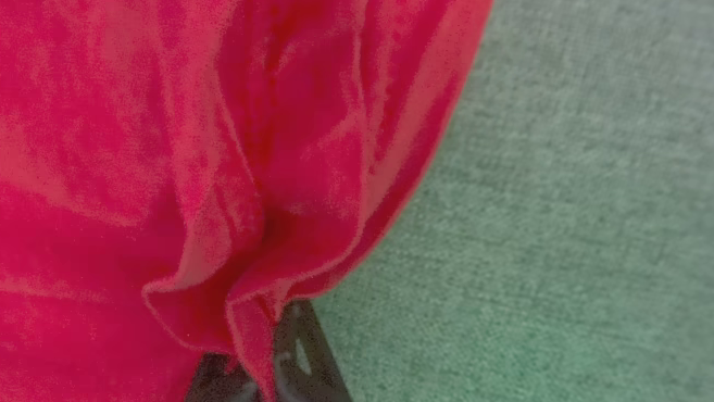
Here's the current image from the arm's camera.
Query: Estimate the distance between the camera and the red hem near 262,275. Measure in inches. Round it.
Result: 3
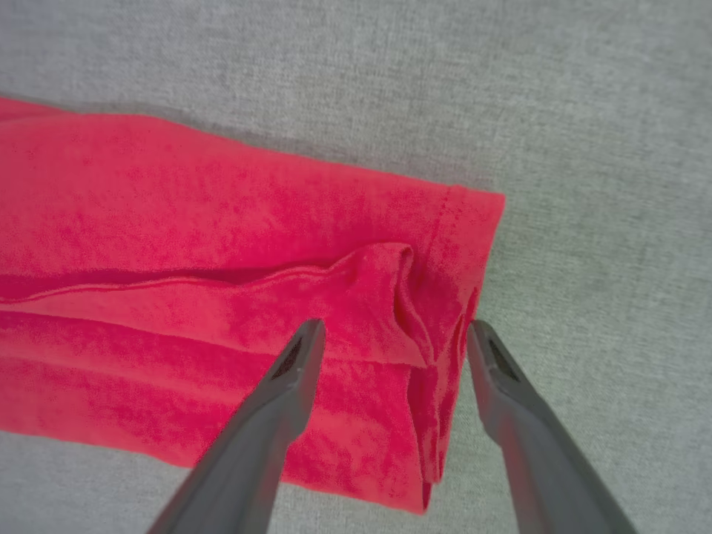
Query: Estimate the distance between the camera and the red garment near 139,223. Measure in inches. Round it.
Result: 5
